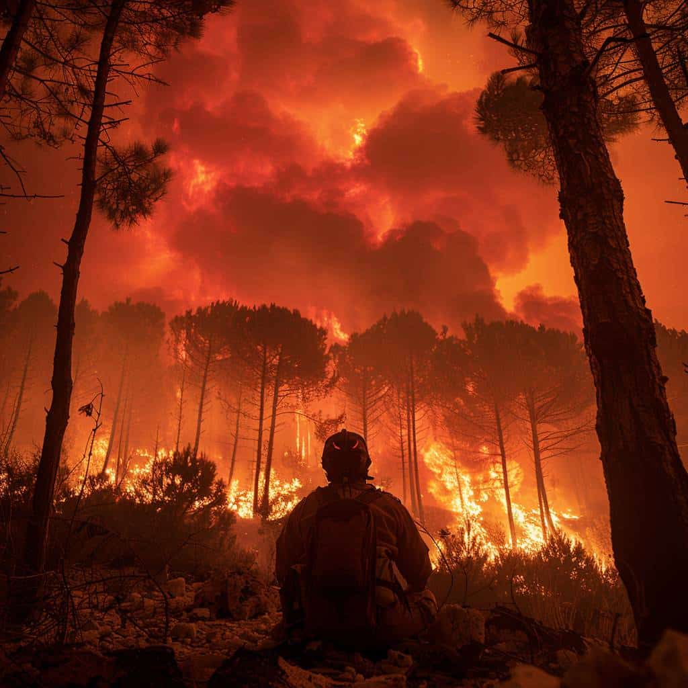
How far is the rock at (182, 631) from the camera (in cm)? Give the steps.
Opposite edges: (171, 631), (196, 631)
Actual span: about 18.6 cm
Span in the image = 196 - 171 = 25 px
Focal length: about 390 px
Distance = focal length * actual span / span in the image = 390 * 18.6 / 25 = 290.2 cm
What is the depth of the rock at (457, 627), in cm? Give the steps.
Opposite edges: (431, 627), (485, 627)
Actual span: about 36.9 cm
Span in the image = 485 - 431 = 54 px
Distance = focal length * actual span / span in the image = 390 * 36.9 / 54 = 266.5 cm
